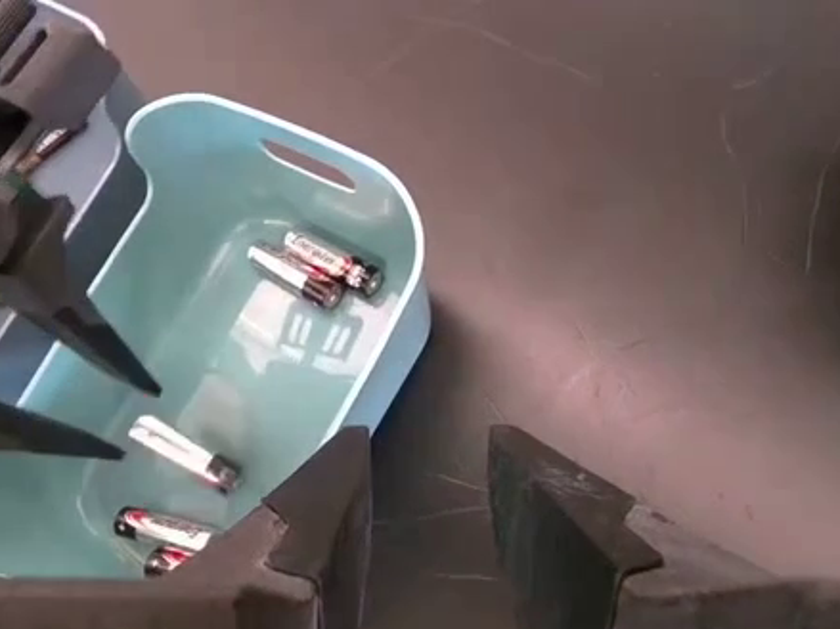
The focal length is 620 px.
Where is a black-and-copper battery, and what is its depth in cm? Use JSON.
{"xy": [287, 270], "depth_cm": 28.7}
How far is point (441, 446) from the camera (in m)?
0.259
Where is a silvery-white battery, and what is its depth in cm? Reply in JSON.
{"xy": [163, 440], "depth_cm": 28.5}
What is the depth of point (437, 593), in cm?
24.5
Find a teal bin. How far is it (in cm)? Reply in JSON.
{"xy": [278, 371], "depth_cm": 28.9}
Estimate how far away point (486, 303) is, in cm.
26.9
